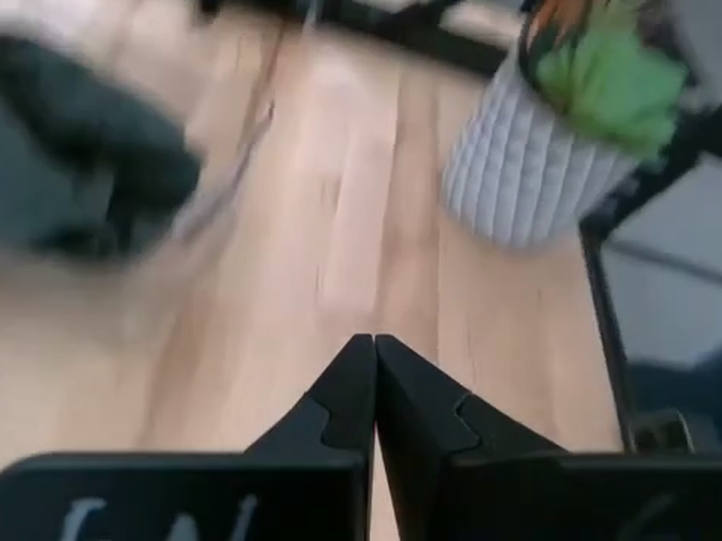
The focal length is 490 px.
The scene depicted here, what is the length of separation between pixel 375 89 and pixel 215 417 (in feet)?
1.229

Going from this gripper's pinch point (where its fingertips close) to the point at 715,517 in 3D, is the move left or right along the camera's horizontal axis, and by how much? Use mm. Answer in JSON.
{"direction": "right", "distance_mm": 23}

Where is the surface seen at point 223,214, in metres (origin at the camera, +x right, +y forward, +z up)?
(-0.105, 0.364, 0.043)

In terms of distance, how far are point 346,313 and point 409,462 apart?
0.274 metres

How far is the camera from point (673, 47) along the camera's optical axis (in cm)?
34.0

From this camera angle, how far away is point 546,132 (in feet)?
1.126

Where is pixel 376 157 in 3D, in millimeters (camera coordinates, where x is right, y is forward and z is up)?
(14, 454, 105)

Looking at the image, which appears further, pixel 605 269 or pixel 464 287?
pixel 605 269

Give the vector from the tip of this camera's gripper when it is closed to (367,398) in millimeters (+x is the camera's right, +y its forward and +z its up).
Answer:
(-3, -37, 1)

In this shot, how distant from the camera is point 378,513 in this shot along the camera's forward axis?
27.8cm

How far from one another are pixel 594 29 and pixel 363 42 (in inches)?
11.29

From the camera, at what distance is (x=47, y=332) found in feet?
0.901

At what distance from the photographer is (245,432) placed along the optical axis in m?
0.280

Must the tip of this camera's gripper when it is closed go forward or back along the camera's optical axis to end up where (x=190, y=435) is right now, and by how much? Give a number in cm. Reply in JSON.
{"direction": "forward", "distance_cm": 15.9}

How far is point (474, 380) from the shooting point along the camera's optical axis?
0.350 meters

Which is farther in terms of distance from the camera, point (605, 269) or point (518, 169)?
point (605, 269)

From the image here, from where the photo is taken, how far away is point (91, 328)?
285 millimetres

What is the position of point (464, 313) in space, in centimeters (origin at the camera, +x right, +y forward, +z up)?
(7.9, 38.2, -3.3)

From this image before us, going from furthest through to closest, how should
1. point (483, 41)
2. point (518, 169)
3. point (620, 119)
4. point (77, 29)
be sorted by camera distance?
point (483, 41), point (77, 29), point (518, 169), point (620, 119)

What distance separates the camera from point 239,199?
377mm

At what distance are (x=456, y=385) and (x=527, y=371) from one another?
0.317m

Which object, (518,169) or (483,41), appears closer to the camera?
(518,169)

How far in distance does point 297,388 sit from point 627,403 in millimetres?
257

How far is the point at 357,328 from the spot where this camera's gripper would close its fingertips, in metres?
0.235

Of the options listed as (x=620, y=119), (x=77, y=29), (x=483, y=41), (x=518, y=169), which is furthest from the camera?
(x=483, y=41)

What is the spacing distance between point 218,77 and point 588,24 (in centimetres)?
30.9

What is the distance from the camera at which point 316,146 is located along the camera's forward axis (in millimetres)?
437
